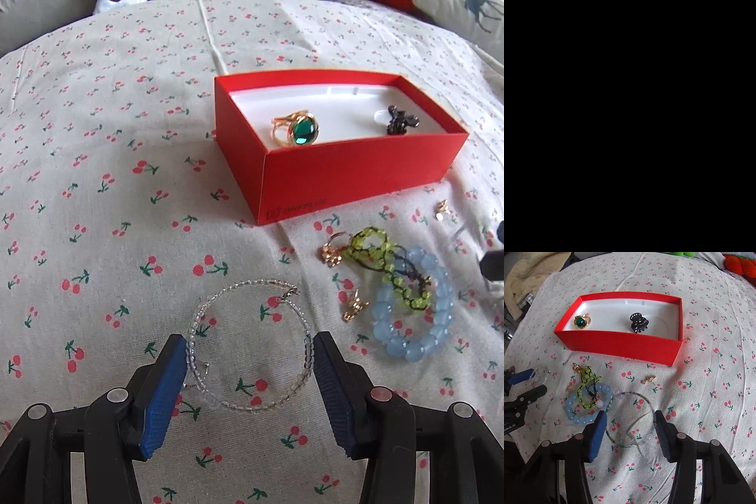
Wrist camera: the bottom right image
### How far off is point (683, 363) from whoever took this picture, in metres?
~0.158 metres

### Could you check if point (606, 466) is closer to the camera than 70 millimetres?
nope

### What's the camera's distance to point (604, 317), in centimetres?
~16.8 centimetres

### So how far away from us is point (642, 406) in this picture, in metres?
~0.149 metres

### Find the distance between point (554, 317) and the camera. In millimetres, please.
~239 millimetres

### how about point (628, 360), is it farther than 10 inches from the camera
nope

